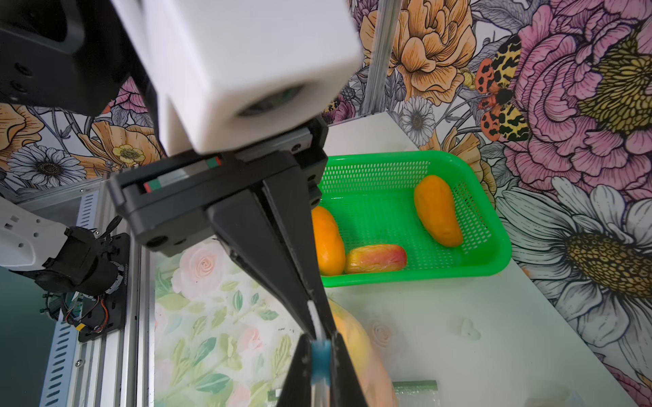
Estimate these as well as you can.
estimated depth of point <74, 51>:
11.0 centimetres
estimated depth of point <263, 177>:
10.1 centimetres
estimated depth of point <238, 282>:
44.5 centimetres
